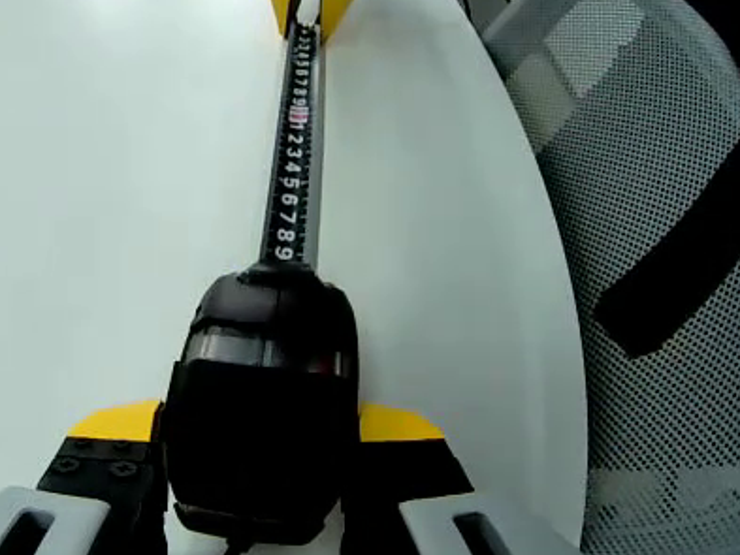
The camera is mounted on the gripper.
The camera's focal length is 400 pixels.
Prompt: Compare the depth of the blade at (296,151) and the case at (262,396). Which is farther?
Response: the blade

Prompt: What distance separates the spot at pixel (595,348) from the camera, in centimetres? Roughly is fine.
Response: 23 centimetres

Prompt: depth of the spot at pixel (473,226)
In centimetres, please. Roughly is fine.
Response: 22 centimetres

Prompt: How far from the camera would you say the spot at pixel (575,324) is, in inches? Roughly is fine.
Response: 8 inches

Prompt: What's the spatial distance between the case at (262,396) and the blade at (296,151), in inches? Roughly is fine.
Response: 7 inches

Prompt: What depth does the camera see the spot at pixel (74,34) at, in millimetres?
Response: 229 millimetres

